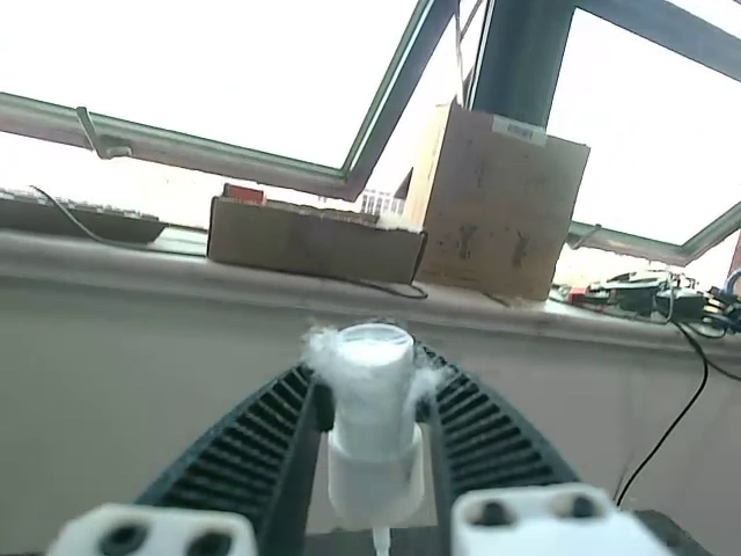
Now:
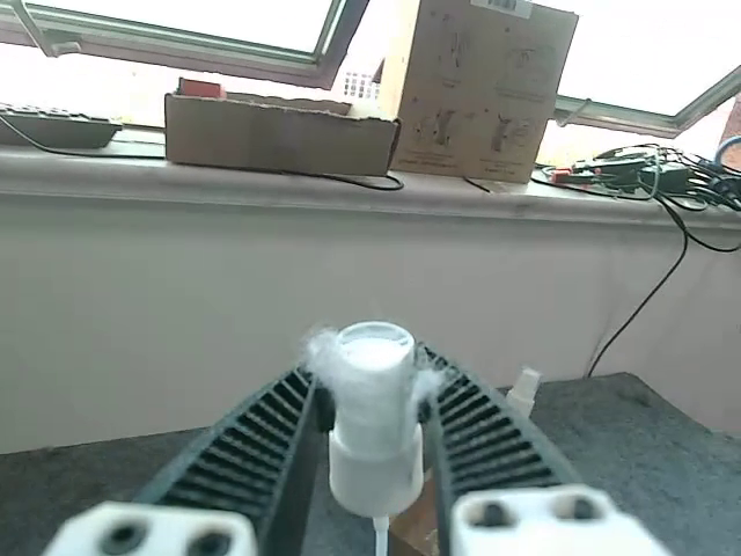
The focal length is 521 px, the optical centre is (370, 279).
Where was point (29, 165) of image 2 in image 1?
[79, 253]
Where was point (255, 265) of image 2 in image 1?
[276, 364]
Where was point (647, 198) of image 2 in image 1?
[664, 322]
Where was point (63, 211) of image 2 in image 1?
[100, 299]
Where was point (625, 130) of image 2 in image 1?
[636, 255]
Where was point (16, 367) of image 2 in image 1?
[26, 454]
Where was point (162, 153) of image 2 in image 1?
[204, 251]
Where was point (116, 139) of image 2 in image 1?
[162, 236]
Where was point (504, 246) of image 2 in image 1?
[523, 360]
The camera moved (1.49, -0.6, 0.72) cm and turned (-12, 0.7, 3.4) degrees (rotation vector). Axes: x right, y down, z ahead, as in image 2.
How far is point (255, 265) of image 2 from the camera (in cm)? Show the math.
Match in image 1: (276, 364)
Lens distortion: small
Without the rotation = (276, 364) rotated by (12, -0.7, -3.4) degrees = (273, 260)
Parallax in x = 273 − 255 = 18 px
Pixels from centre = 273 − 370 = -97 px
Depth = (focal length × move right − pixels from centre × move ahead) ÷ parallax = (521 × 1.49 − (-97) × 0.72) ÷ 18 = (776.29 − (-69.84)) ÷ 18 = 846.13 ÷ 18 = 47.0 cm
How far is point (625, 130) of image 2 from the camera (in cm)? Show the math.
Match in image 1: (636, 255)
Lens distortion: small
Without the rotation = (636, 255) rotated by (12, -0.7, -3.4) degrees = (632, 127)
Parallax in x = 632 − 625 = 7 px, too small to triangulate
Depth by eye ≈ 87.2 cm
